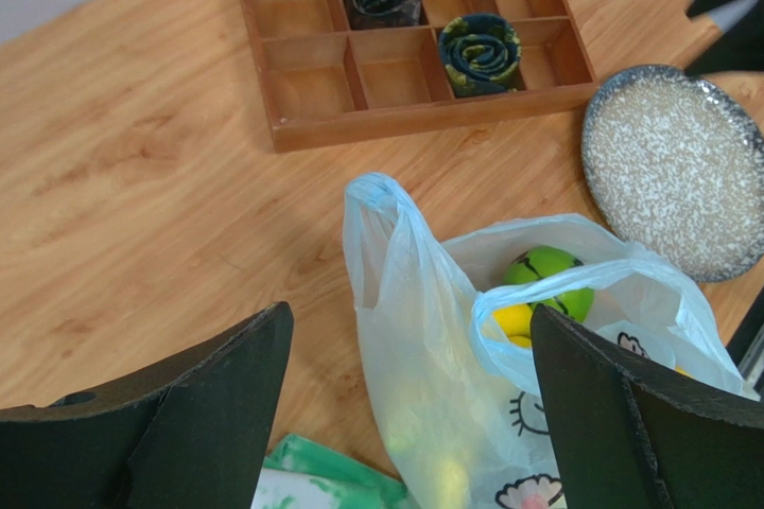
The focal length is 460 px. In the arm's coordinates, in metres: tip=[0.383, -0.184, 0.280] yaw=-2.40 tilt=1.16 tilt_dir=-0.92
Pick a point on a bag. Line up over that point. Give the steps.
Bag: pixel (451, 382)
Where the gripper would land: (346, 359)
Error right in the image ≈ 0.054 m
Error up in the image ≈ -0.020 m
Image right, in the arm's axes = (cos(yaw), sin(yaw)) = (cos(-2.40), sin(-2.40)) = (-0.737, -0.675)
Image up, in the arm's axes = (-sin(yaw), cos(yaw)) = (0.675, -0.737)
Move = error right × image right + error up × image up = 0.054 × (-0.737, -0.675) + (-0.020) × (0.675, -0.737) = (-0.053, -0.022) m
Target = tip + move = (0.383, -0.184) + (-0.053, -0.022) = (0.330, -0.206) m
Length of the move = √((-0.053)² + (-0.022)²) = 0.057 m
Lined up to begin with (within 0.02 m)? 0.057 ≥ 0.02, so no
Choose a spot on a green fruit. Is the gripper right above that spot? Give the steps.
Green fruit: pixel (545, 260)
Where the gripper would land: (346, 359)
Error right in the image ≈ 0.162 m
Error up in the image ≈ 0.084 m
Image right, in the arm's axes = (cos(yaw), sin(yaw)) = (cos(-2.40), sin(-2.40)) = (-0.737, -0.675)
Image up, in the arm's axes = (-sin(yaw), cos(yaw)) = (0.675, -0.737)
Move = error right × image right + error up × image up = 0.162 × (-0.737, -0.675) + 0.084 × (0.675, -0.737) = (-0.063, -0.171) m
Target = tip + move = (0.383, -0.184) + (-0.063, -0.171) = (0.320, -0.355) m
Length of the move = √((-0.063)² + (-0.171)²) = 0.182 m
Lined up (within 0.02 m)? 0.182 ≥ 0.02, so no
